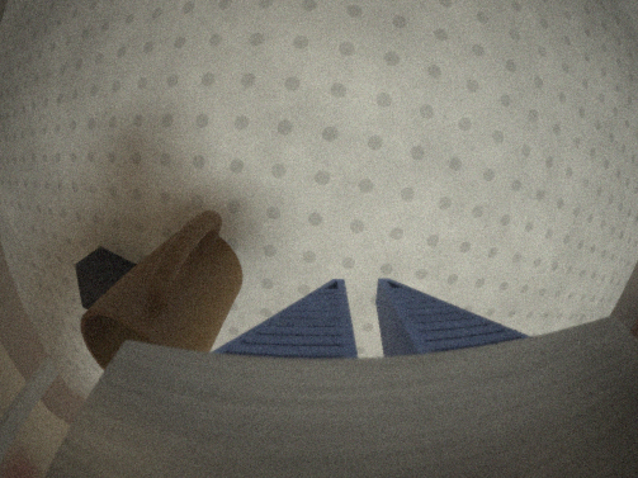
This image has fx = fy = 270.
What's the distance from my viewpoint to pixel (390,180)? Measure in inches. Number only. 6.3
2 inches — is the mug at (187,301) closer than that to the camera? no
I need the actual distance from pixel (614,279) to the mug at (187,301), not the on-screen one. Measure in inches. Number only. 16.6
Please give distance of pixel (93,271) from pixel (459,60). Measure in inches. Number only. 11.7
